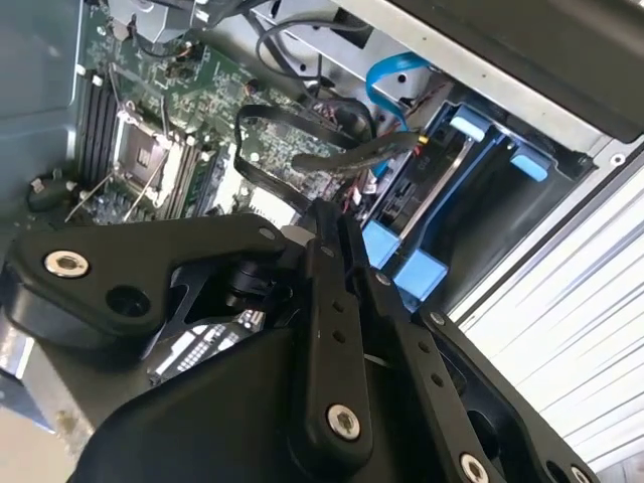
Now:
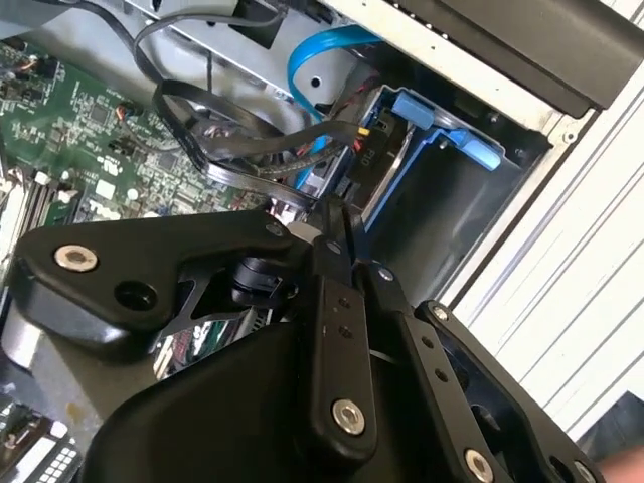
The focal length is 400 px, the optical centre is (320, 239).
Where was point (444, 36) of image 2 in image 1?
[495, 66]
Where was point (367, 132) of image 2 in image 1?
[426, 140]
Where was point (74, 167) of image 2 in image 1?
[214, 132]
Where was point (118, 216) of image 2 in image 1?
hidden
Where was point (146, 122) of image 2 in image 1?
[268, 96]
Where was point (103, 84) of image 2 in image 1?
[236, 64]
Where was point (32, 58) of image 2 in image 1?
[188, 45]
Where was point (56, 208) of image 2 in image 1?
[200, 165]
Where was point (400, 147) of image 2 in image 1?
[460, 150]
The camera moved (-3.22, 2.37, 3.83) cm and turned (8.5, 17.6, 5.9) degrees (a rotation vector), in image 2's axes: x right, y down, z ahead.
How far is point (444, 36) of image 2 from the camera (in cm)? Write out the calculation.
Match in image 1: (495, 66)
Lens distortion: small
Without the rotation = (495, 66) rotated by (-8.5, -17.6, -5.9) degrees = (344, 134)
Parallax in x = 344 - 444 = -100 px
Pixels from centre = 344 - 320 = 24 px
Depth = (focal length × move right - pixels from centre × move ahead) / parallax = (400 × (-3.22) - 24 × 3.83) / (-100) = (-1288 - 91.92) / (-100) = -1379.92 / (-100) = 13.8 cm
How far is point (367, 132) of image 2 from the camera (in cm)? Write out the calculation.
Match in image 1: (426, 140)
Lens distortion: small
Without the rotation = (426, 140) rotated by (-8.5, -17.6, -5.9) degrees = (293, 200)
Parallax in x = 293 - 367 = -74 px
Pixels from centre = 293 - 320 = -27 px
Depth = (focal length × move right - pixels from centre × move ahead) / parallax = (400 × (-3.22) - (-27) × 3.83) / (-74) = (-1288 - (-103.41)) / (-74) = -1184.59 / (-74) = 16.0 cm
